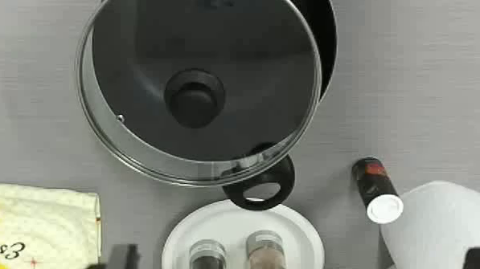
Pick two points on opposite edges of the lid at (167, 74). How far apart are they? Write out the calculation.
Physical span ~ 24.2 cm
Edges: (78, 74), (320, 74)
Apparent span = 320 - 78 = 242 px
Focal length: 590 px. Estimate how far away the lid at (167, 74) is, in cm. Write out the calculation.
Distance = focal length * physical span / apparent span = 590 * 24.2 / 242 = 59.0 cm
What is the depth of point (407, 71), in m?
0.696
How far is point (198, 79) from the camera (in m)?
0.557
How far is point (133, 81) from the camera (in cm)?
59.3
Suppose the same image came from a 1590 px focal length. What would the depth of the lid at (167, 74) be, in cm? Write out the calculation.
Distance = focal length * physical span / apparent span = 1590 * 24.2 / 242 = 159.0 cm
